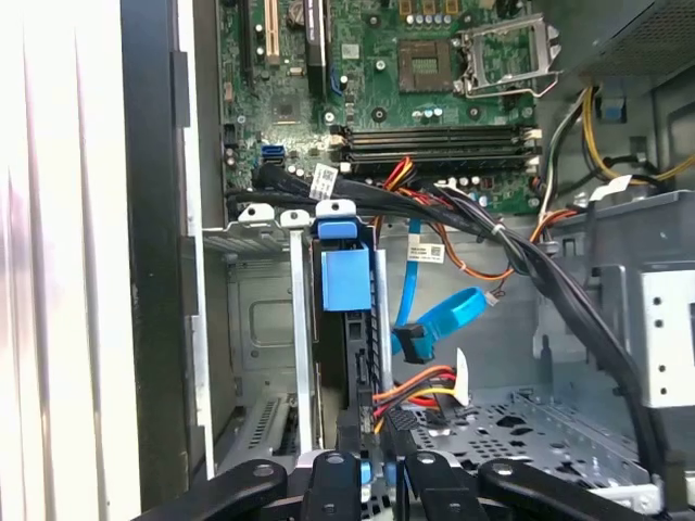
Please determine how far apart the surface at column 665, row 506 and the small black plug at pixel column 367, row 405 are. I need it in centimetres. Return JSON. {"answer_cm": 13.6}
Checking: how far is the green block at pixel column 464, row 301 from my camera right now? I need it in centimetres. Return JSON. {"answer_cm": null}
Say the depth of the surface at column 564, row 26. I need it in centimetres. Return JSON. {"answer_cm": 30.8}
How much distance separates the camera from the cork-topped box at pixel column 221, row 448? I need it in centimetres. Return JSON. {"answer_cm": null}
